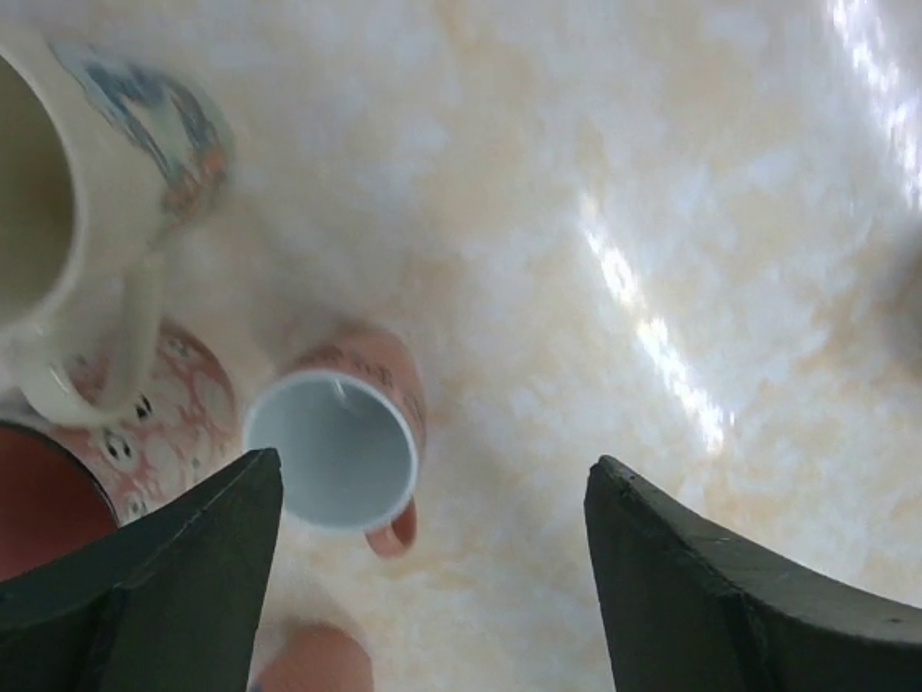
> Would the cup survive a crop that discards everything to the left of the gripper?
no
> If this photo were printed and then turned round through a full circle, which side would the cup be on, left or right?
left
